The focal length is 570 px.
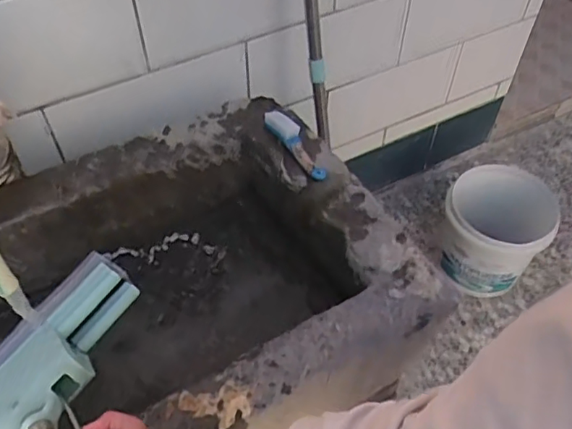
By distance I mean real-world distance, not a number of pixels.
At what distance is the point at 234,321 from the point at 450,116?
3.196 feet

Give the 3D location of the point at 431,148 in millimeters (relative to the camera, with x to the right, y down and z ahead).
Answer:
(423, -191, 1671)

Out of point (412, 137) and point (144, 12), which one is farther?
point (412, 137)

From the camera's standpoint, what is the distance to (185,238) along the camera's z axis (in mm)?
799

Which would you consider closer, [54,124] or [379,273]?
[379,273]

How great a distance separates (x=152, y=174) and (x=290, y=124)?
0.229 meters

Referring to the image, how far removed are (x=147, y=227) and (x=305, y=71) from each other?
1.386 ft

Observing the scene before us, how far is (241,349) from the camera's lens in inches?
34.60

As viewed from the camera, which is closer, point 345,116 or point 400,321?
point 400,321

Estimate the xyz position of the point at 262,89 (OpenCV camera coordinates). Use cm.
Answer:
(-4.5, -24.3, 111.4)

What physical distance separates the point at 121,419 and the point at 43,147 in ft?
2.178

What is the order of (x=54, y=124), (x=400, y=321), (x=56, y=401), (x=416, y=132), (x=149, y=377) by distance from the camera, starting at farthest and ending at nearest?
(x=416, y=132) → (x=54, y=124) → (x=149, y=377) → (x=400, y=321) → (x=56, y=401)

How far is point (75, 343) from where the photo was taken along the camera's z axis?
2.097 ft

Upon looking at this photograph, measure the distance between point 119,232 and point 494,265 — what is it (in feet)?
3.037

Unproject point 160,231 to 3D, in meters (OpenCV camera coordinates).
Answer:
(-0.208, 0.029, 0.940)

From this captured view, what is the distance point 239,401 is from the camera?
0.675m

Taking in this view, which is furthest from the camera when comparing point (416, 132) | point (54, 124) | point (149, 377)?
point (416, 132)

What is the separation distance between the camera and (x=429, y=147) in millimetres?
1659

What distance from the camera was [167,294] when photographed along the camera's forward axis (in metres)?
0.934

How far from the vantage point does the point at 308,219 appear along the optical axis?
87.1cm

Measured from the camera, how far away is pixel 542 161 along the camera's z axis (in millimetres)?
1777

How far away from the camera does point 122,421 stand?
51.3cm
